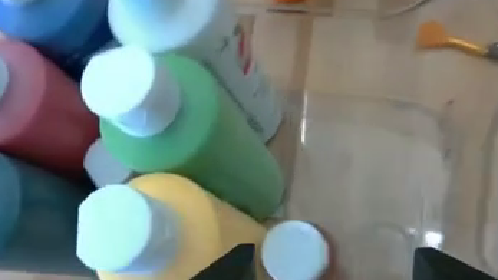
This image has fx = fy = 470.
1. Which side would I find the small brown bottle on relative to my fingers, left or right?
With respect to the fingers, the small brown bottle is located on the left.
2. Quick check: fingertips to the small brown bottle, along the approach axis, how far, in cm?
Ignoring sideways offset, the small brown bottle is ahead of the fingertips along the tool axis by 7.6 cm.
